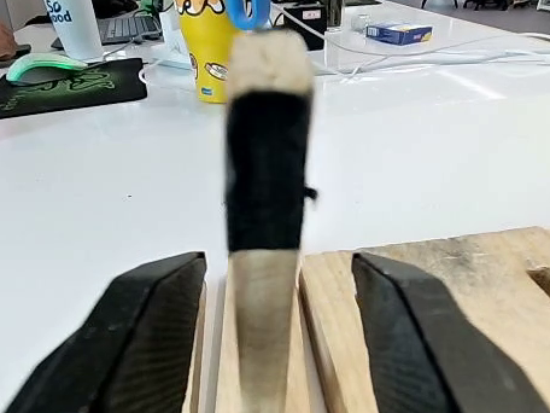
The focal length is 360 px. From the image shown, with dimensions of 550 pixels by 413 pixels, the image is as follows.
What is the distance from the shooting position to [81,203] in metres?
0.29

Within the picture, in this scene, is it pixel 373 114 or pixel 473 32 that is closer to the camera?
pixel 373 114

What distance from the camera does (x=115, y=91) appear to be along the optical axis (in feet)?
1.80

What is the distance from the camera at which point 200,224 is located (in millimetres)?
258

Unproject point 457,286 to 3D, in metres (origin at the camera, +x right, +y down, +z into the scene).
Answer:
(0.085, 0.037, 0.168)

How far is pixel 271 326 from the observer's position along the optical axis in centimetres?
6.4

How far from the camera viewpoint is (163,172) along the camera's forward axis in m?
0.33

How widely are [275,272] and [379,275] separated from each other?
31 mm

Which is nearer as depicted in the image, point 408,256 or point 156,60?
point 408,256

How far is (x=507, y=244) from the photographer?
0.626 ft

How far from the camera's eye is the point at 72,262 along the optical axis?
0.23m

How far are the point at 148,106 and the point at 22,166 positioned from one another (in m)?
0.18

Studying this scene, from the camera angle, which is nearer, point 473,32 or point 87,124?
point 87,124

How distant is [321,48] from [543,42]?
38.4 cm

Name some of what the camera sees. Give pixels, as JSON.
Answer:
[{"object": "wooden peg", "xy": [267, 162]}]

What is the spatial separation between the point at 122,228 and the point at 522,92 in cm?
48.0

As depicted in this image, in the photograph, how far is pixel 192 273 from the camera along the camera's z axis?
0.09 m

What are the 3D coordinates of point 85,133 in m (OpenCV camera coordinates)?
(-0.213, -0.081, 0.417)
